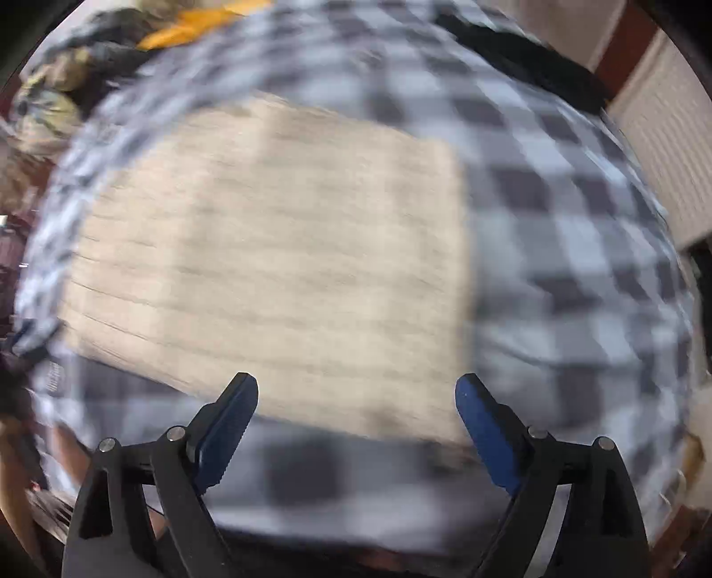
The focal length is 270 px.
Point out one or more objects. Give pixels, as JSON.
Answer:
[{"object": "checked sheet", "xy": [578, 267]}]

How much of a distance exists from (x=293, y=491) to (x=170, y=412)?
0.145 meters

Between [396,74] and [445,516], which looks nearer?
[445,516]

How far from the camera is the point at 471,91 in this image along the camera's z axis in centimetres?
28.4

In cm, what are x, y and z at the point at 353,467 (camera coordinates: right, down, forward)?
(-0.2, 13.2, 19.2)

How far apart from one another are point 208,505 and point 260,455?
9.6 cm

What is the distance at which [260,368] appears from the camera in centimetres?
20.3

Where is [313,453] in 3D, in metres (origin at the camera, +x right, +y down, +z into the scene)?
(-0.035, 0.122, 0.196)

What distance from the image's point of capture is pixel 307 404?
0.198m

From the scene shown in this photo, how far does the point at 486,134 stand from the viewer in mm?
255

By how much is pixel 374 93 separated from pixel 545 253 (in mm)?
288

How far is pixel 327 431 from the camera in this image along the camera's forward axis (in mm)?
197

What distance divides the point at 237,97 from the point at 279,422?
455 millimetres

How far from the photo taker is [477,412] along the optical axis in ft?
0.285

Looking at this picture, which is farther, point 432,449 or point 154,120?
point 154,120

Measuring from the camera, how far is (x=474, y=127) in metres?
0.258

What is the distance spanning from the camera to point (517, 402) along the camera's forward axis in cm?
18.8

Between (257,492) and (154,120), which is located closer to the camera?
(257,492)
